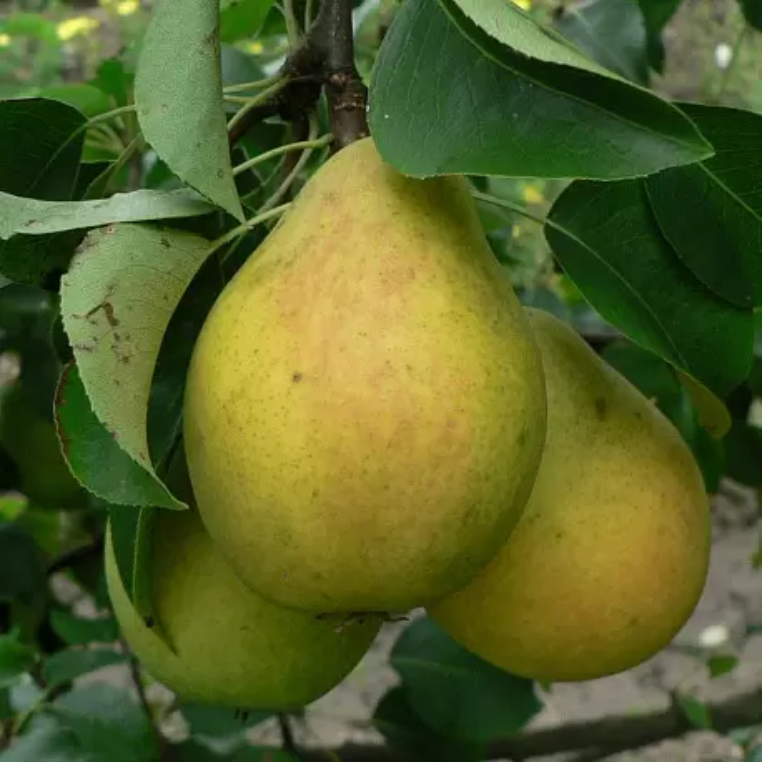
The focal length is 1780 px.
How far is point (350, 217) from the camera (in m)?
0.392
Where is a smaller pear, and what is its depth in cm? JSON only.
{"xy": [589, 533], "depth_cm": 43.2}
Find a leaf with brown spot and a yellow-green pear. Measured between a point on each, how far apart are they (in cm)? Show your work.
Leaf with brown spot: at (142, 318), depth ≈ 38.6 cm
Yellow-green pear: at (365, 395), depth ≈ 36.4 cm
Difference across the image ≈ 5.1 cm
Depth difference = 38.6 - 36.4 = 2.2 cm
Straight-line distance = √(difference across the image² + depth difference²) = √(5.1² + 2.2²) = 5.6 cm
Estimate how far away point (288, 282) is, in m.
0.382
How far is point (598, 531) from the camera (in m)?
0.433
